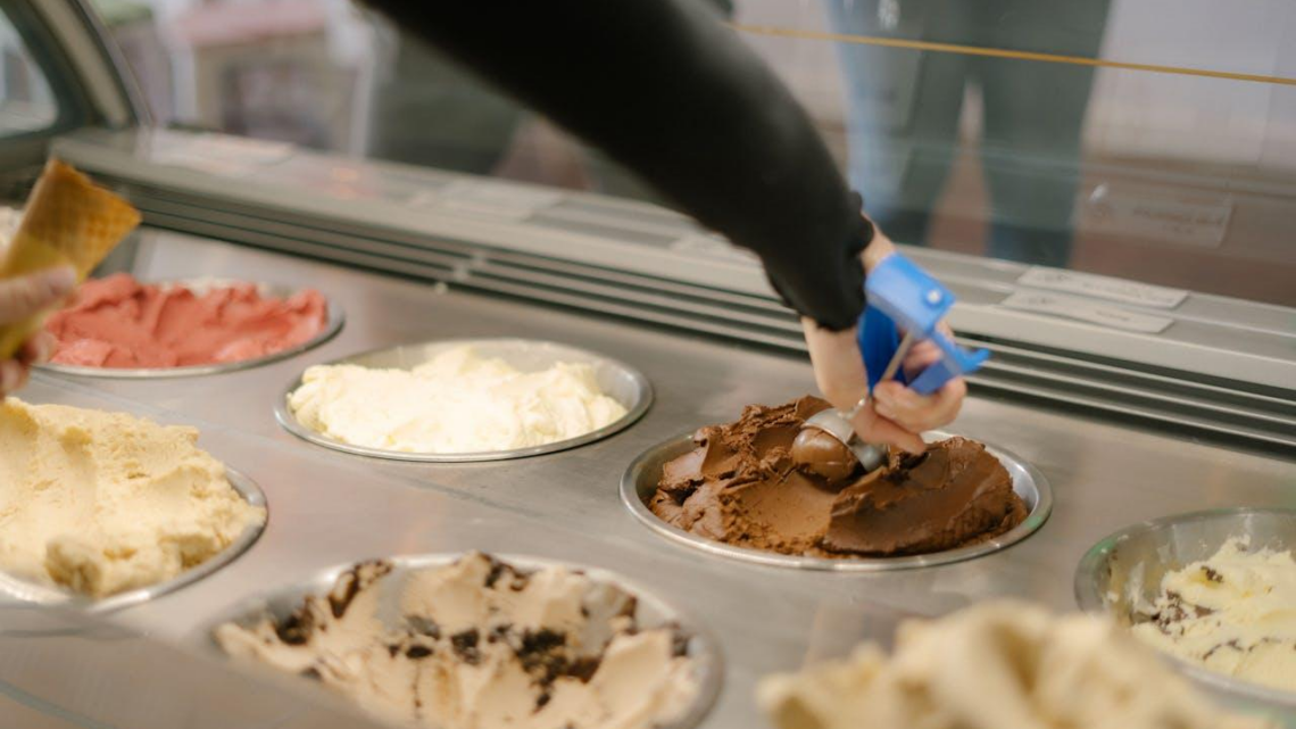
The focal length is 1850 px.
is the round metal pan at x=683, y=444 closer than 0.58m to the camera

No

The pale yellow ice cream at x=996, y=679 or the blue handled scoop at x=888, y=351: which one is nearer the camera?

the pale yellow ice cream

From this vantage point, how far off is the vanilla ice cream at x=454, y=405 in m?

Around 1.064m.

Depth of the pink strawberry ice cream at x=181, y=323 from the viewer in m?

1.223m, roughly.

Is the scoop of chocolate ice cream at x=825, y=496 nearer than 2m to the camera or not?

Yes

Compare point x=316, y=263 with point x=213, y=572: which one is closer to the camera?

It looks like point x=213, y=572 is nearer.

